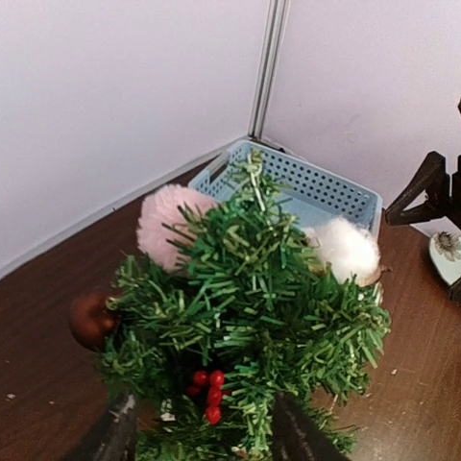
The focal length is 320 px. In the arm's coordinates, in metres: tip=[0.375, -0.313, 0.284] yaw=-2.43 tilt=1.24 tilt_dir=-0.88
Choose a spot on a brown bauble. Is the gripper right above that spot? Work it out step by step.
Brown bauble: at (93, 322)
Going straight down, the gripper lands at: (194, 447)
Error right in the picture ≈ -0.070 m
Error up in the picture ≈ 0.081 m
Picture right, in the arm's axes = (cos(yaw), sin(yaw)) = (cos(-2.43), sin(-2.43)) = (-0.757, -0.653)
Picture up, in the arm's axes = (-sin(yaw), cos(yaw)) = (0.653, -0.757)
Move = error right × picture right + error up × picture up = -0.070 × (-0.757, -0.653) + 0.081 × (0.653, -0.757) = (0.106, -0.016) m
Target = tip + move = (0.375, -0.313) + (0.106, -0.016) = (0.481, -0.329) m
Distance to move = √(0.106² + (-0.016)²) = 0.107 m
Lined up (within 0.02 m)? 0.107 ≥ 0.02, so no
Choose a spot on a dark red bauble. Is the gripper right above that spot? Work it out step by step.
Dark red bauble: at (213, 412)
Going straight down, the gripper lands at: (194, 447)
Error right in the picture ≈ 0.006 m
Error up in the picture ≈ 0.010 m
Picture right, in the arm's axes = (cos(yaw), sin(yaw)) = (cos(-2.43), sin(-2.43)) = (-0.757, -0.653)
Picture up, in the arm's axes = (-sin(yaw), cos(yaw)) = (0.653, -0.757)
Move = error right × picture right + error up × picture up = 0.006 × (-0.757, -0.653) + 0.010 × (0.653, -0.757) = (0.002, -0.011) m
Target = tip + move = (0.375, -0.313) + (0.002, -0.011) = (0.377, -0.324) m
Distance to move = √(0.002² + (-0.011)²) = 0.011 m
Lined up (within 0.02 m)? 0.011 < 0.02, so yes
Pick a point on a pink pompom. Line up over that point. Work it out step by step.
Pink pompom: at (159, 206)
Going straight down, the gripper lands at: (194, 447)
Error right in the picture ≈ -0.024 m
Error up in the picture ≈ 0.105 m
Picture right, in the arm's axes = (cos(yaw), sin(yaw)) = (cos(-2.43), sin(-2.43)) = (-0.757, -0.653)
Picture up, in the arm's axes = (-sin(yaw), cos(yaw)) = (0.653, -0.757)
Move = error right × picture right + error up × picture up = -0.024 × (-0.757, -0.653) + 0.105 × (0.653, -0.757) = (0.087, -0.064) m
Target = tip + move = (0.375, -0.313) + (0.087, -0.064) = (0.462, -0.377) m
Distance to move = √(0.087² + (-0.064)²) = 0.108 m
Already lined up (within 0.02 m)? 0.108 ≥ 0.02, so no
